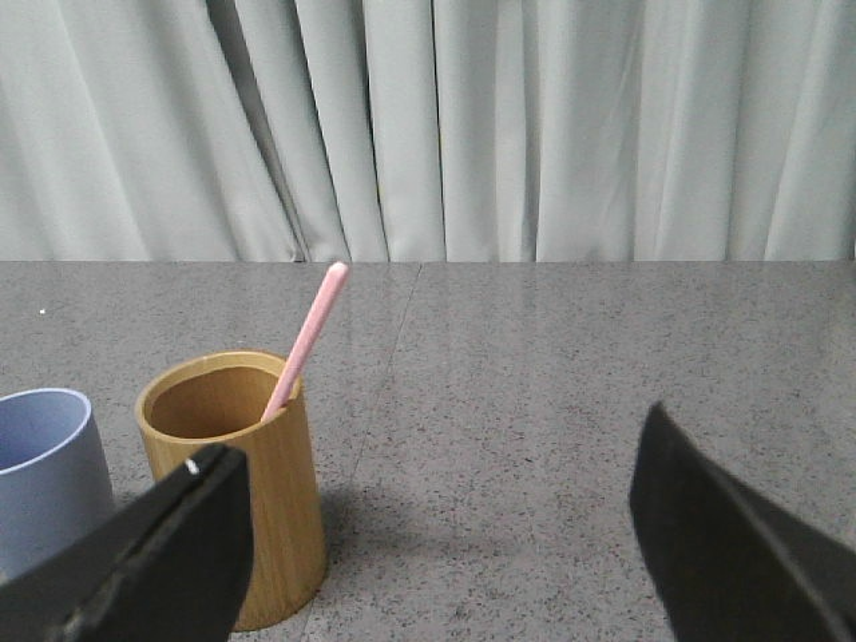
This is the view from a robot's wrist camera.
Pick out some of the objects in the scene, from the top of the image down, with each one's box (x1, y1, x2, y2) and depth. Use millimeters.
1. white curtain: [0, 0, 856, 261]; 752 mm
2. pink stick: [261, 262, 349, 421]; 277 mm
3. brown cup: [136, 350, 326, 630]; 373 mm
4. light blue cup: [0, 388, 114, 582]; 346 mm

